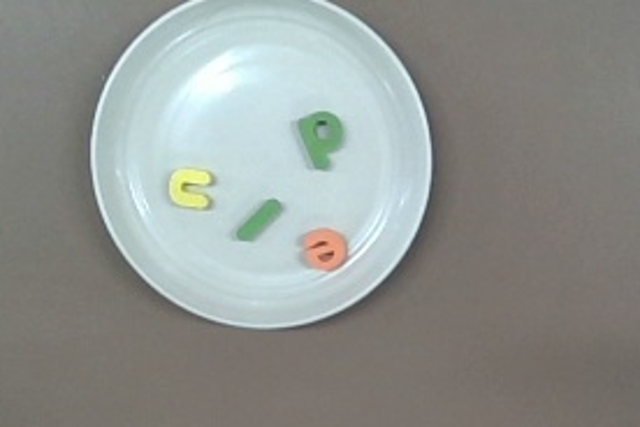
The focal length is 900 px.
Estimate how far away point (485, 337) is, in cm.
57.9
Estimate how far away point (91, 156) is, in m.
0.528
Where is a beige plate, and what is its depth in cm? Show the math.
Location: (179, 89)
Edge pixels: (91, 157), (432, 157)
Size in pixels = 432 - 91 = 341 px
True size: about 20.3 cm
Distance = focal length * true size / size in pixels = 900 * 20.3 / 341 = 53.6 cm
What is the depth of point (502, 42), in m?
0.544
